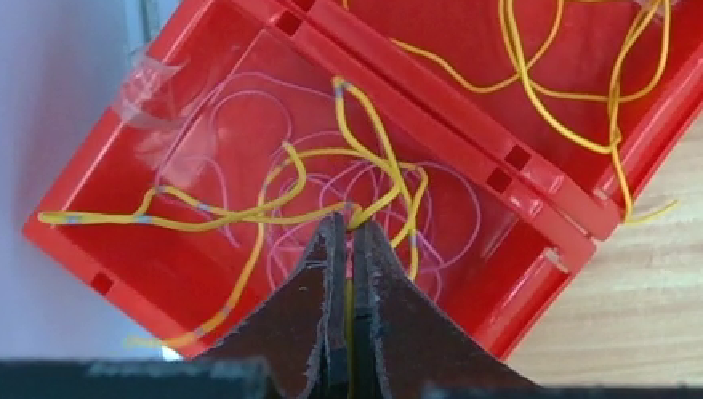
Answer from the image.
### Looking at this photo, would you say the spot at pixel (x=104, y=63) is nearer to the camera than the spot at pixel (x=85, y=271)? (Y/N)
N

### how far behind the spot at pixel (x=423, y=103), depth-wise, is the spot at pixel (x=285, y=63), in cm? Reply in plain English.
Seen from the camera, the spot at pixel (x=285, y=63) lies further off than the spot at pixel (x=423, y=103) by about 7.6 centimeters.

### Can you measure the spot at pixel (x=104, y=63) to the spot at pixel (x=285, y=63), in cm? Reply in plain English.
The estimated distance from the spot at pixel (x=285, y=63) to the spot at pixel (x=104, y=63) is 9.4 centimeters.

